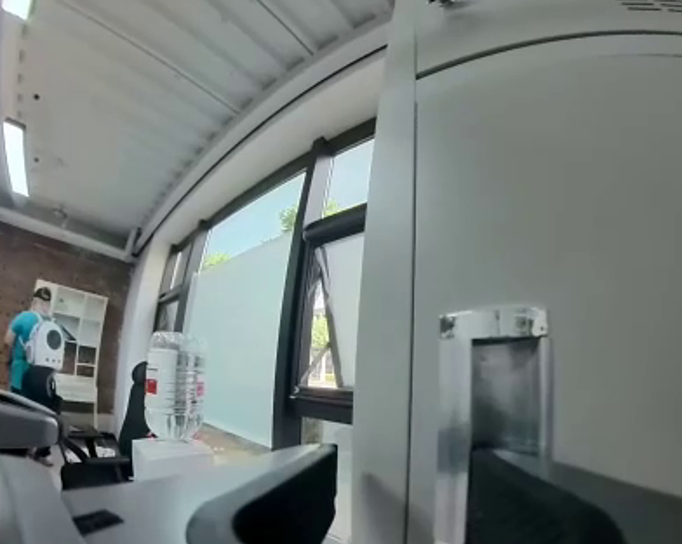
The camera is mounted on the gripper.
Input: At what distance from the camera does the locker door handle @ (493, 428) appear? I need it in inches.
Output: 2.9
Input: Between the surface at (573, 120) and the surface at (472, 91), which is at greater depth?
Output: surface at (472, 91)
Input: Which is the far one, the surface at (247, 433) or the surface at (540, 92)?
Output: surface at (247, 433)
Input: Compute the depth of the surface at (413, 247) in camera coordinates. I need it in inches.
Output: 4.9
